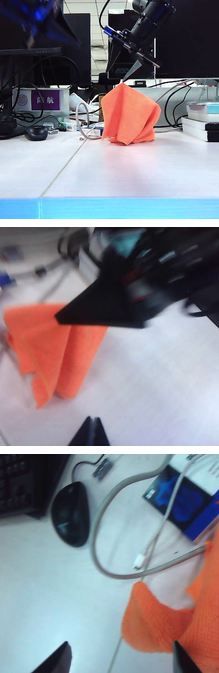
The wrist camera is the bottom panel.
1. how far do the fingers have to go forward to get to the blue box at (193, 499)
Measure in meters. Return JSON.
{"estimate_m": 0.192}
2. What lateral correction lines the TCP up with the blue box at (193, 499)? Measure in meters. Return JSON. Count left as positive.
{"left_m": -0.068}
